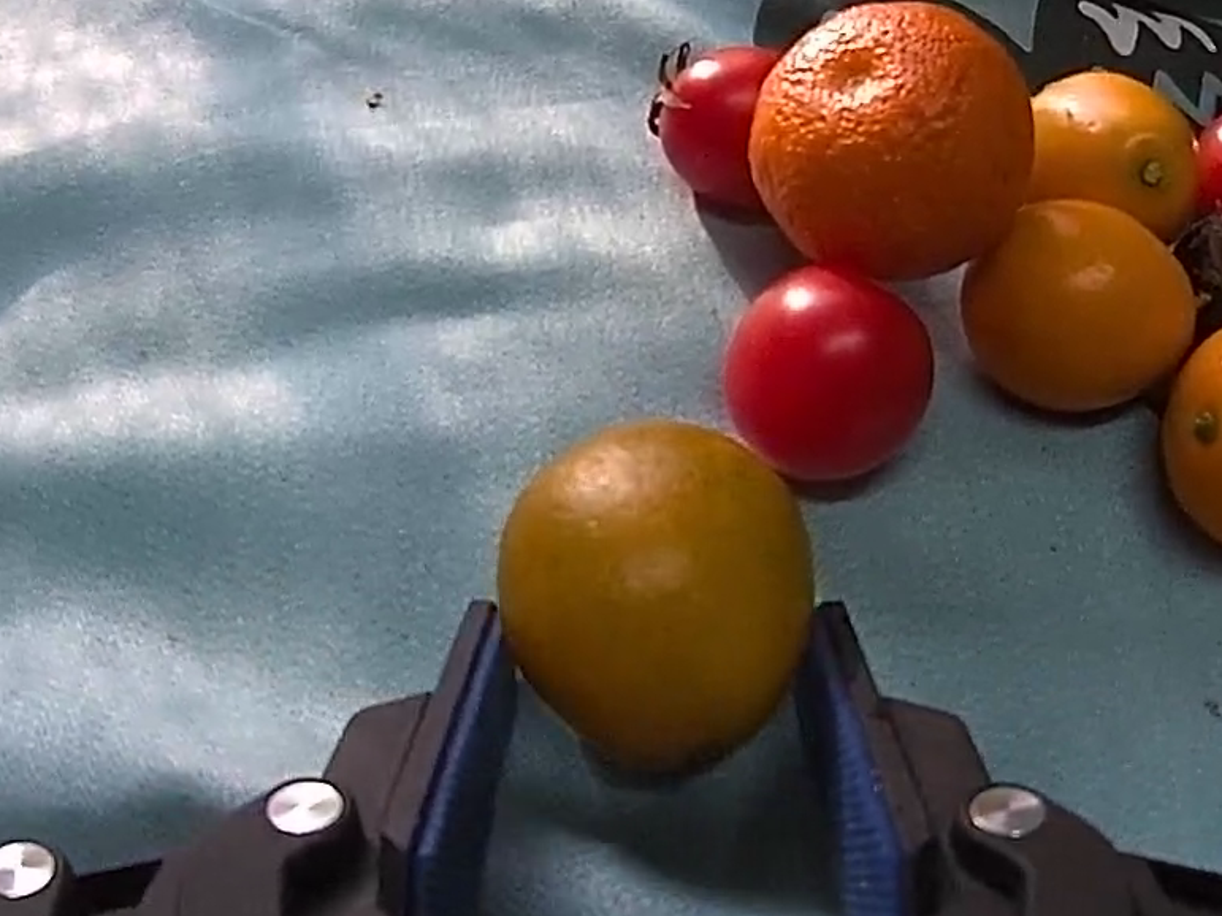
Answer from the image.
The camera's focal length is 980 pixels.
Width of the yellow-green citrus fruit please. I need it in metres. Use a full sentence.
The true width of the yellow-green citrus fruit is 0.037 m.
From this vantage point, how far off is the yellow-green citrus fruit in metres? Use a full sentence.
Looking through the camera, the yellow-green citrus fruit is about 0.102 m away.
